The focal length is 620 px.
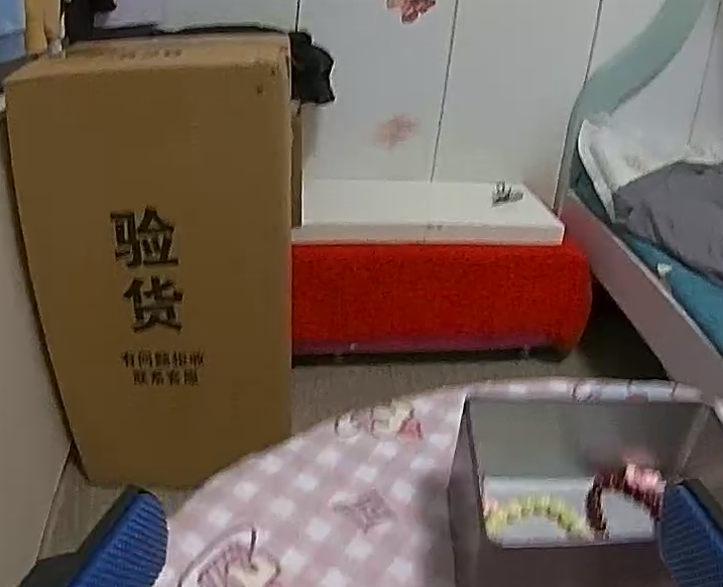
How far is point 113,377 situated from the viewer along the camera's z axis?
1.047 meters

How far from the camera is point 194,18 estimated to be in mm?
1392

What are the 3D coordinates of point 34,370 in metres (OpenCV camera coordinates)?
(-0.579, 0.130, 0.987)

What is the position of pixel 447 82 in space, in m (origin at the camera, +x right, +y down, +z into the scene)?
(0.216, -0.551, 1.547)

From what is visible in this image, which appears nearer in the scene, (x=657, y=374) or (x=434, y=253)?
(x=434, y=253)

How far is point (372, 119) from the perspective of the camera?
158.2 centimetres

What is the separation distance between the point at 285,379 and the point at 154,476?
1.175 feet

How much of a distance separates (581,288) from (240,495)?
4.331 feet

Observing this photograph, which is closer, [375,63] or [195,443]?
[195,443]

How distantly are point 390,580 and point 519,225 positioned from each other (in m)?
1.253

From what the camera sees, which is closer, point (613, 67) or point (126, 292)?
point (126, 292)

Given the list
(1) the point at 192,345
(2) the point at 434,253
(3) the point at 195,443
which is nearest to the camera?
(1) the point at 192,345

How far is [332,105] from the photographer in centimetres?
155.3

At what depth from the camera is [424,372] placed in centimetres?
156.2

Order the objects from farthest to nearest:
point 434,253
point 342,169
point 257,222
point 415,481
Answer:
point 342,169 > point 434,253 > point 257,222 > point 415,481

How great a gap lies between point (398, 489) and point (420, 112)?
138.6 centimetres

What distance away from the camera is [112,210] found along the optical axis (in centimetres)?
89.5

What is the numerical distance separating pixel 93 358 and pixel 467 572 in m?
0.926

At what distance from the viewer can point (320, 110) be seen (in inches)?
61.28

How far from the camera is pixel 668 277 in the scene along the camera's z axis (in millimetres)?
1206

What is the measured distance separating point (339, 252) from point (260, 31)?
516 mm

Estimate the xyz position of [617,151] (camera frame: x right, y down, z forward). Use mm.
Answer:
(675, -384, 1532)

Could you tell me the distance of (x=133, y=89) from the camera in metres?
0.801
